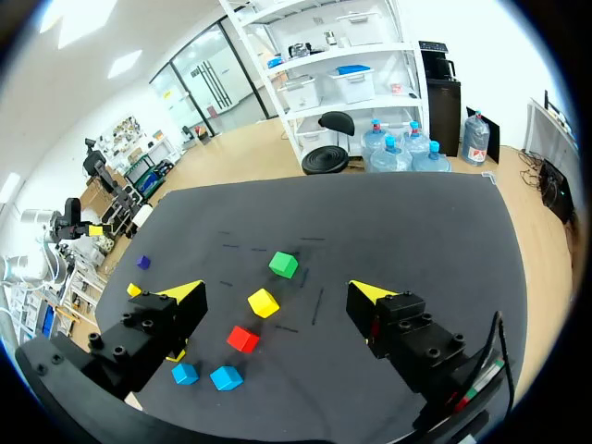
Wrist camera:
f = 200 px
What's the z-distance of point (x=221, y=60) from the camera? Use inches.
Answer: 98.7
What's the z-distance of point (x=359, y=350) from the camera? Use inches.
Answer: 7.6
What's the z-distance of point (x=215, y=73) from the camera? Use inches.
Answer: 107.9
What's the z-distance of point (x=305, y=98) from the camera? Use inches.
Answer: 50.0
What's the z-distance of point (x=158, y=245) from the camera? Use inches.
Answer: 21.0
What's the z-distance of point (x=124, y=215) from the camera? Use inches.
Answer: 98.2
